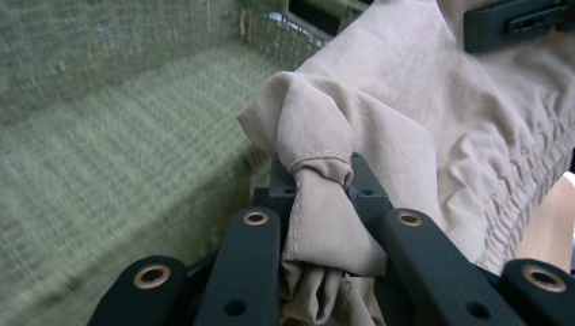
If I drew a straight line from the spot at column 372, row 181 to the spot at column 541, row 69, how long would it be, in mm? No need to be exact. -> 165
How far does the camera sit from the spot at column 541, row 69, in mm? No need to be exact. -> 175
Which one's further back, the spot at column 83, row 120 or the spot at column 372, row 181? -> spot at column 83, row 120
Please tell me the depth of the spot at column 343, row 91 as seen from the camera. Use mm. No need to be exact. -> 109
